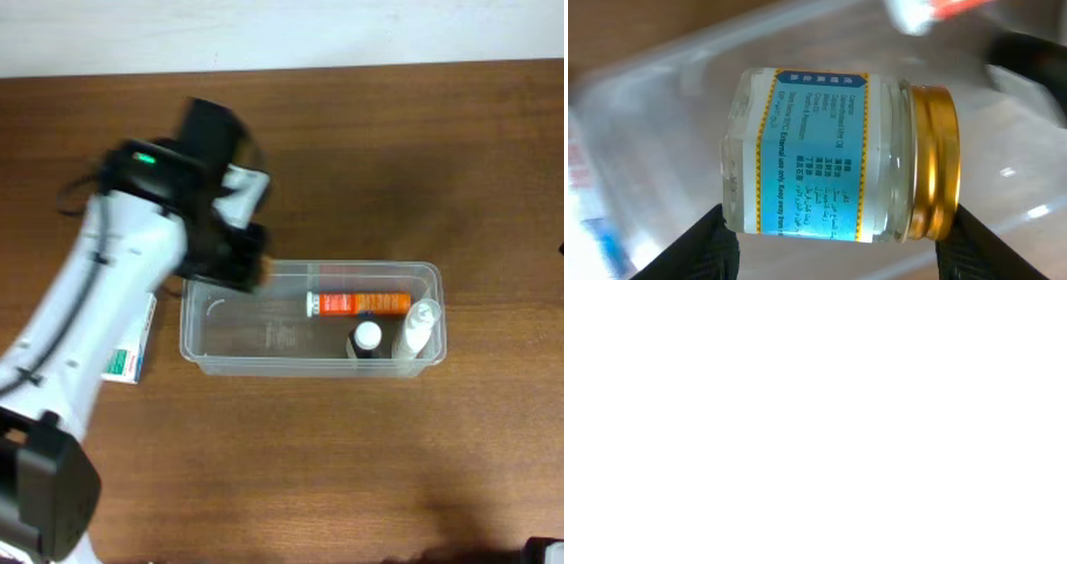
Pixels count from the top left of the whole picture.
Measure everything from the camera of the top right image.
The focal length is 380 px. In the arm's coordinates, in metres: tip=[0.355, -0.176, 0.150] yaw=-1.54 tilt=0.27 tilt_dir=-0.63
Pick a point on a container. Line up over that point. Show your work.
Container: at (735, 29)
Where the gripper would land: (799, 82)
Error right in the image: about -0.038 m
Error up in the image: about 0.034 m
Image right, in the arm's axes = (cos(yaw), sin(yaw)) = (cos(-1.54), sin(-1.54)) = (0.031, -1.000)
Image up, in the arm's axes = (-sin(yaw), cos(yaw)) = (1.000, 0.031)
Move = error right * image right + error up * image up = -0.038 * (0.031, -1.000) + 0.034 * (1.000, 0.031) = (0.033, 0.039) m
Target = tip + move = (0.355, -0.176) + (0.033, 0.039) = (0.388, -0.137) m
Length of the move = sqrt(0.033^2 + 0.039^2) = 0.051 m
Lined up to begin with (within 0.02 m)? 0.051 >= 0.02, so no
